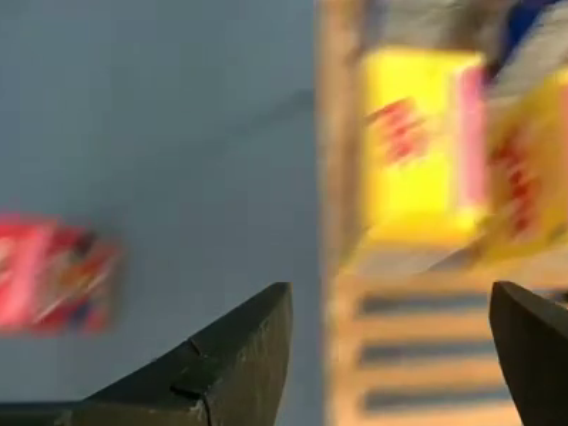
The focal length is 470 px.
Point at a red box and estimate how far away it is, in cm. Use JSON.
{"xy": [40, 265], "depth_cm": 30.2}
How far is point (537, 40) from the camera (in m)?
0.235
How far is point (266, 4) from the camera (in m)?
0.513
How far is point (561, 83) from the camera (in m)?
0.186
